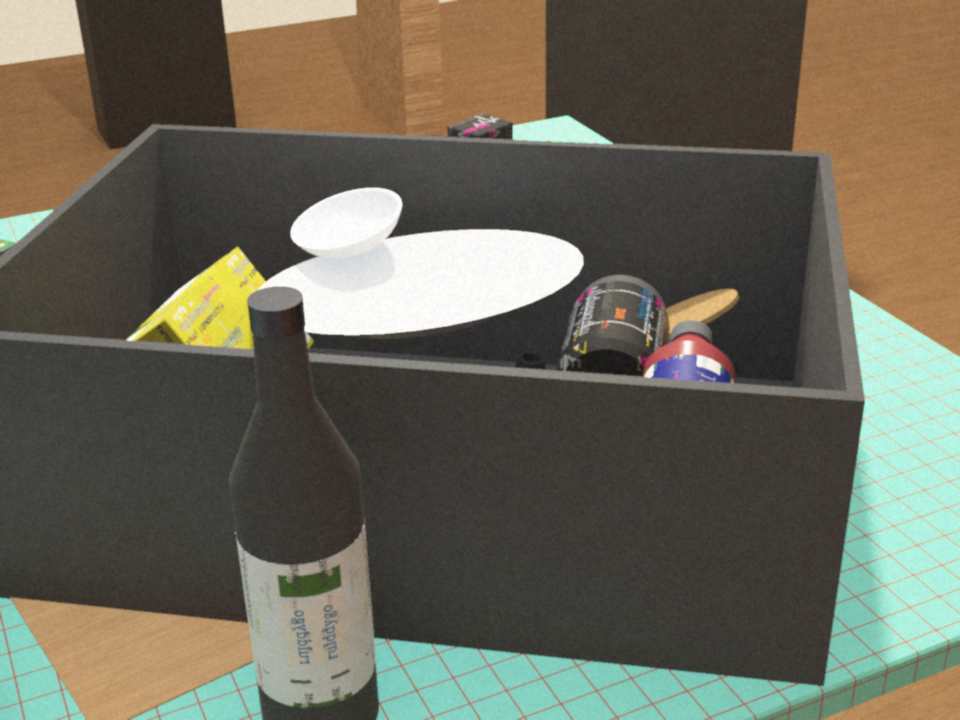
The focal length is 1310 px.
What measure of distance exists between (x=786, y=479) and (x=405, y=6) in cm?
352.7

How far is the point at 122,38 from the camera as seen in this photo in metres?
4.148

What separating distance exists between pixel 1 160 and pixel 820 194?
369.7cm

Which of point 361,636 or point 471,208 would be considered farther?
point 471,208

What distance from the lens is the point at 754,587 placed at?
32.87 inches

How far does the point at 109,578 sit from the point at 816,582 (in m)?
0.486

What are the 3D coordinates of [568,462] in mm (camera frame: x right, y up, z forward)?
(55, -63, 813)

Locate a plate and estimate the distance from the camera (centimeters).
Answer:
[429, 282], 105.8 centimeters

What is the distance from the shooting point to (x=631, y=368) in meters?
0.946

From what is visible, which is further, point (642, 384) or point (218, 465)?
point (218, 465)

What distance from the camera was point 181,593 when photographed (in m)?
0.926

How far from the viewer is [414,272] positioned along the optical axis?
42.84 inches

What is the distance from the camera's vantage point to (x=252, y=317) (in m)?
0.701

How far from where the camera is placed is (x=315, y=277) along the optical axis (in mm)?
1072

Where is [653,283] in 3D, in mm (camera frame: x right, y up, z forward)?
(155, 68, 1174)

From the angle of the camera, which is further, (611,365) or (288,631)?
(611,365)

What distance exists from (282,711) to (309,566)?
11.8 centimetres

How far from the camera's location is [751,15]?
8.026 feet
